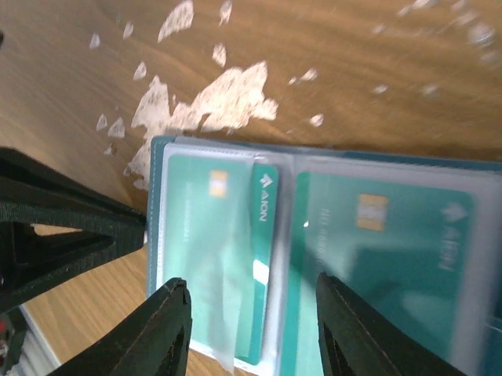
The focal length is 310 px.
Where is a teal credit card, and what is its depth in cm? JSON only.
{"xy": [393, 239], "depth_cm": 9.0}
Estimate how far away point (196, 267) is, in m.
0.140
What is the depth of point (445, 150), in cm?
9.7
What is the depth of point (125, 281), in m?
0.192
